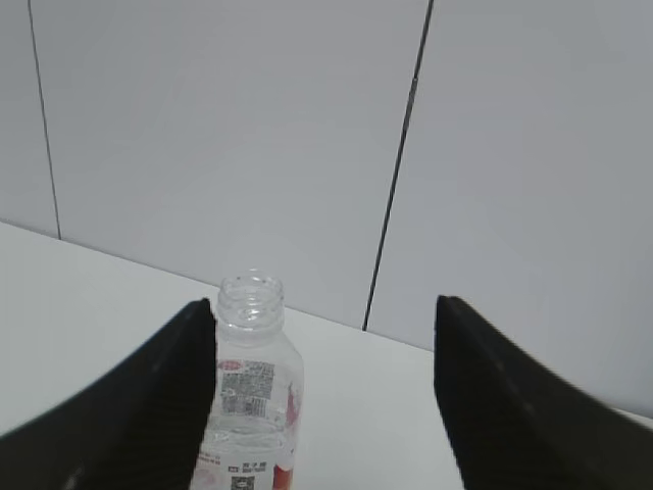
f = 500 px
Q1. Say whether pixel <486, 71> sits closer to the lens than pixel <301, 308> does. Yes or no?
A1. Yes.

Q2. pixel <607, 252> further than 20 centimetres from cam
Yes or no?
A2. Yes.

Q3. Which of pixel <402, 154> and pixel <558, 473> is the camera farther from?
A3. pixel <402, 154>

